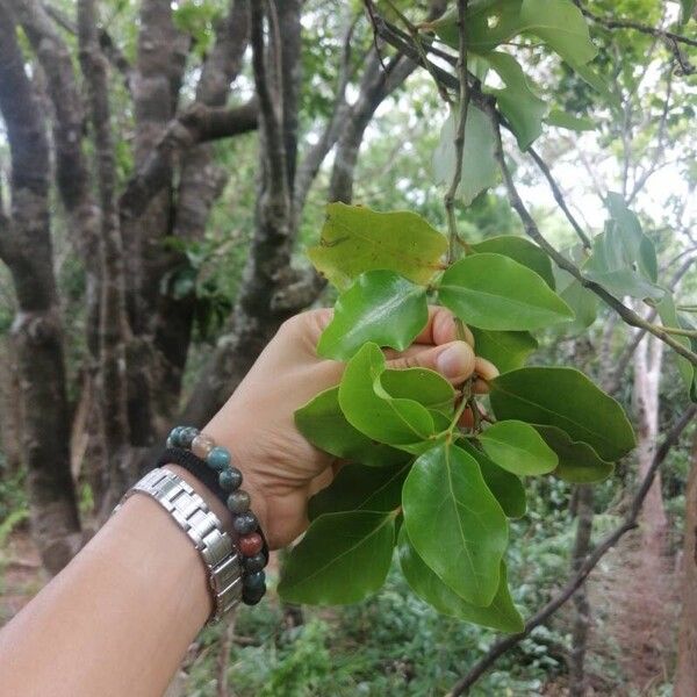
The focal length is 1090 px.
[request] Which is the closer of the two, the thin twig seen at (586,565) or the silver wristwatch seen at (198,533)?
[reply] The silver wristwatch
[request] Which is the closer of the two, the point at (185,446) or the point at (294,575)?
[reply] The point at (294,575)
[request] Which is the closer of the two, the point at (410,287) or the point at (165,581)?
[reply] The point at (410,287)
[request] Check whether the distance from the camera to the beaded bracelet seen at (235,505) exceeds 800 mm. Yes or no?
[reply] No
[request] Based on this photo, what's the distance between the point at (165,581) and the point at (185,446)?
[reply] 61 mm
